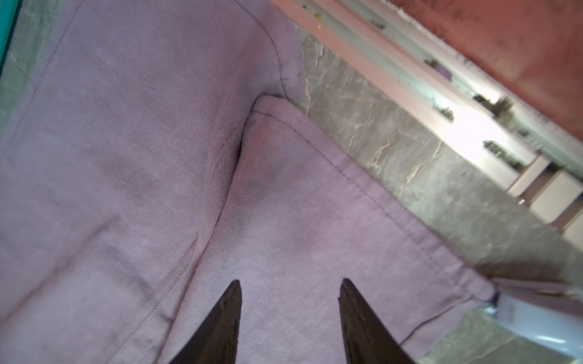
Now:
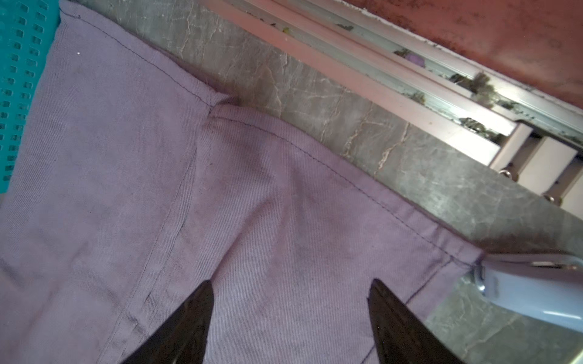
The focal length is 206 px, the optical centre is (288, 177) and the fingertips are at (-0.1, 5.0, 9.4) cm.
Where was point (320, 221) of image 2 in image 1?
[340, 241]
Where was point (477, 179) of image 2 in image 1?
[500, 205]
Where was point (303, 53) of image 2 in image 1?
[338, 46]
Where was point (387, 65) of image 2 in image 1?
[421, 75]
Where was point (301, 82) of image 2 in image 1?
[336, 79]
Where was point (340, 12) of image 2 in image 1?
[375, 8]
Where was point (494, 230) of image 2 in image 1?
[508, 255]
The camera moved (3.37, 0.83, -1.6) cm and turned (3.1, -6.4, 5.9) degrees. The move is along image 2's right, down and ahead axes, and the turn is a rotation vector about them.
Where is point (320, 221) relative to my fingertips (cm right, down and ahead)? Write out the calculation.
Same point in image 1: (340, 241)
Lens distortion: small
With the camera's turn undone = (340, 241) rotated by (-3.1, 6.4, -5.9) degrees = (374, 249)
Disparity in x = 374 − 320 = 54 px
Pixels from centre = 374 − 288 = 86 px
Depth = (focal length × move right − pixels from centre × move ahead) / disparity = (206 × 3.37 − 86 × (-1.6)) / 54 = (694.22 − (-137.6)) / 54 = 831.82 / 54 = 15.4 cm
Right of the camera = (x − centre x) × depth / focal length = (320 − 288) × 15.4 / 206 = 2.4 cm
Down from the camera = (y − centre y) × depth / focal length = (221 − 177) × 15.4 / 206 = 3.3 cm
Offset = (right, down, depth) − fingertips = (2.4, 3.3, 15.4) − (-0.1, 5.0, 9.4) = (2.5, -1.7, 6.0) cm
Between the fingers? no
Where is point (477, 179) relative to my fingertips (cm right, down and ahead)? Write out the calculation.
Same point in image 1: (500, 205)
Lens distortion: small
With the camera's turn undone = (500, 205) rotated by (-3.1, 6.4, -5.9) degrees = (558, 195)
Disparity in x = 558 − 477 = 81 px
Pixels from centre = 558 − 288 = 270 px
Depth = (focal length × move right − pixels from centre × move ahead) / disparity = (206 × 3.37 − 270 × (-1.6)) / 81 = (694.22 − (-432)) / 81 = 1126.22 / 81 = 13.9 cm
Right of the camera ≈ 12.9 cm
Down from the camera ≈ 0.2 cm
Offset = (right, down, depth) − fingertips = (12.9, 0.2, 13.9) − (-0.1, 5.0, 9.4) = (13.0, -4.8, 4.5) cm
Between the fingers? no
